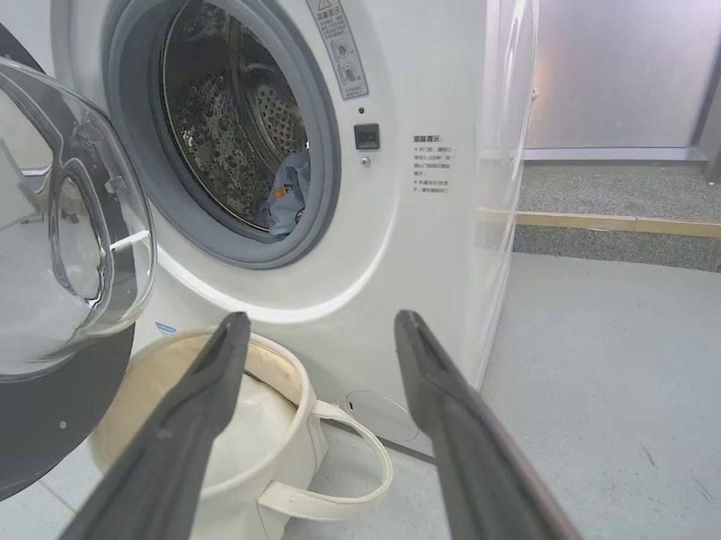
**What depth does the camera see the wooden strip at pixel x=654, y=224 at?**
Around 87.8 centimeters

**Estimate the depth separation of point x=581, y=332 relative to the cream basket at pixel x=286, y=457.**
Around 37.6 centimeters

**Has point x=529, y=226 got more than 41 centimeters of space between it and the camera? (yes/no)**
Yes

